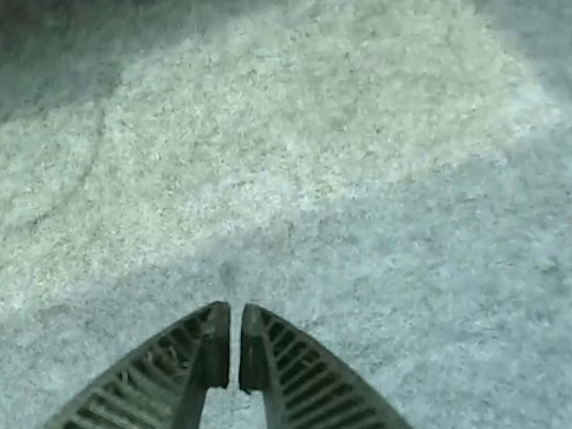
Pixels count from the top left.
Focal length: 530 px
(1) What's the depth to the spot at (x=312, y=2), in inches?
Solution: 10.1 in
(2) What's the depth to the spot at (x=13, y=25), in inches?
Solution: 11.0 in
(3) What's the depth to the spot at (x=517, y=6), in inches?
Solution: 9.4 in
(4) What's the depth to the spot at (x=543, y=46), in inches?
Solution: 9.0 in
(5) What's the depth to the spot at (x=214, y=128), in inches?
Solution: 9.3 in
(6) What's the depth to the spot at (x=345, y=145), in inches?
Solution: 8.8 in
